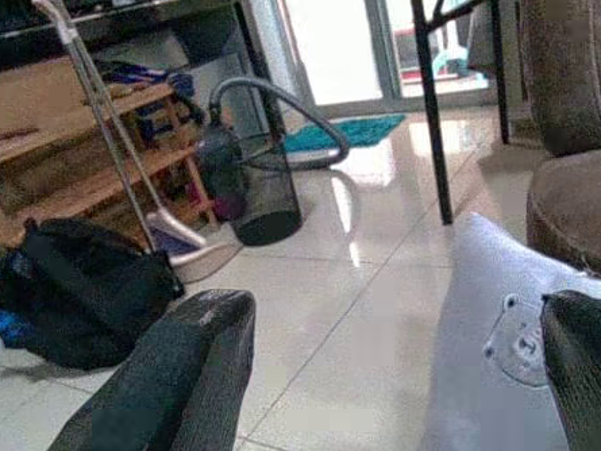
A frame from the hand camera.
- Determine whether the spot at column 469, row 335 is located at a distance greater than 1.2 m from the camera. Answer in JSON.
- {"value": false}
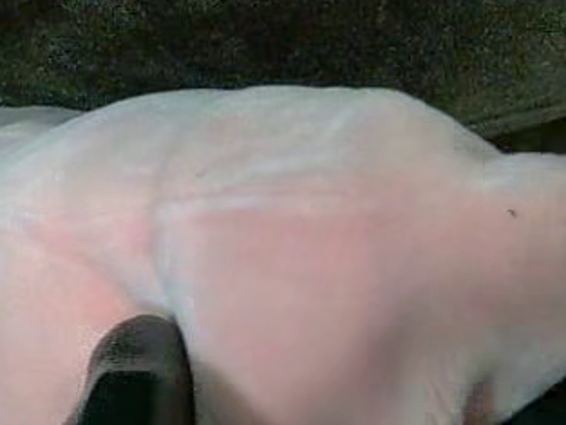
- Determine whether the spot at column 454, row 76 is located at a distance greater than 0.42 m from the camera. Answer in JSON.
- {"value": false}
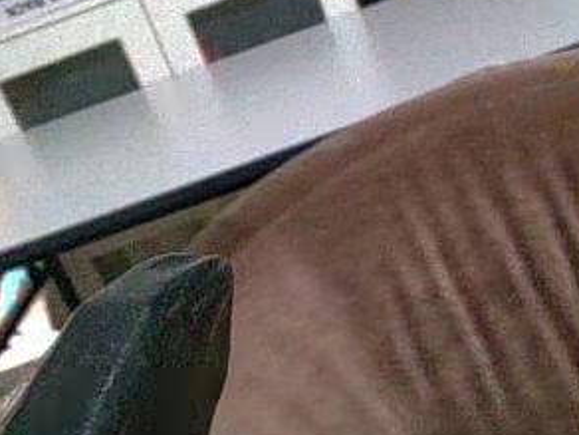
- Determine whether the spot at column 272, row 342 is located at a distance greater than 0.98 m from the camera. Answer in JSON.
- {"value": false}
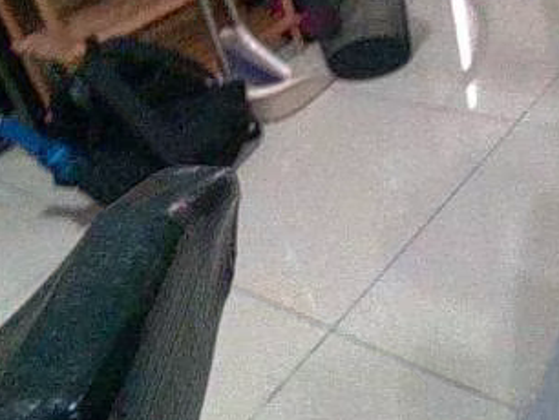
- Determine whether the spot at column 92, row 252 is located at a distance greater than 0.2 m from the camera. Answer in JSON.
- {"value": false}
